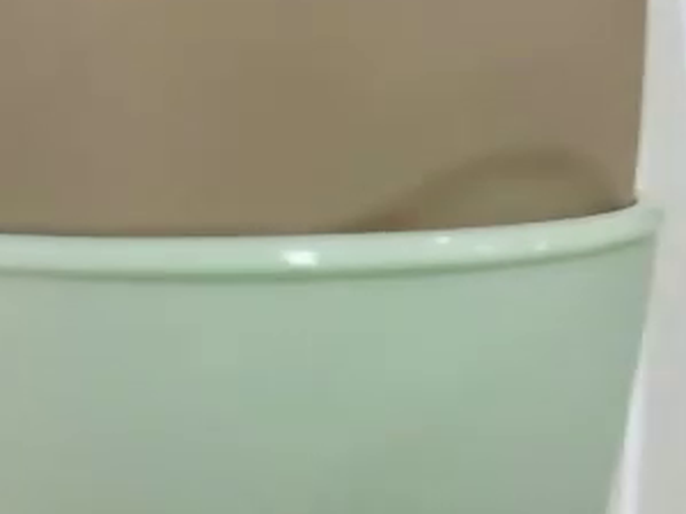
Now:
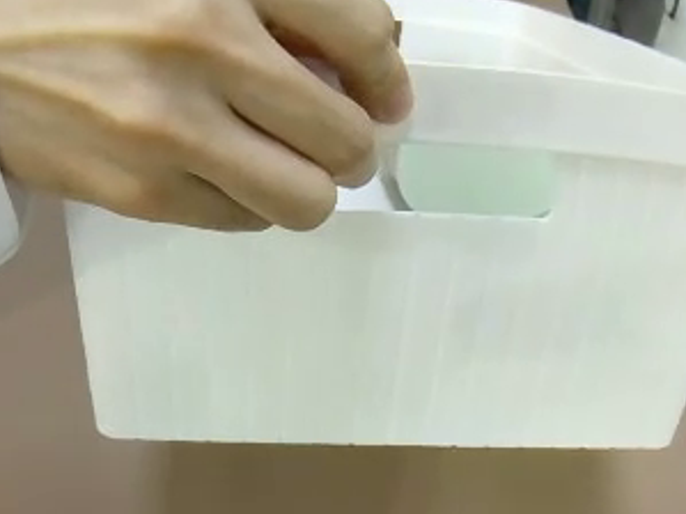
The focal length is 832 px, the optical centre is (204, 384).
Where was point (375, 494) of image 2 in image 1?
out of view
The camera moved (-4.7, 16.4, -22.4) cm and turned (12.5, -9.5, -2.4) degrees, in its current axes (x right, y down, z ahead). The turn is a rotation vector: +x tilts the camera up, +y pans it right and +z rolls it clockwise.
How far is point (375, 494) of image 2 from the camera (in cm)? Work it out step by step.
Same point in image 1: out of view, so can't triangulate
Depth ≈ 49.5 cm
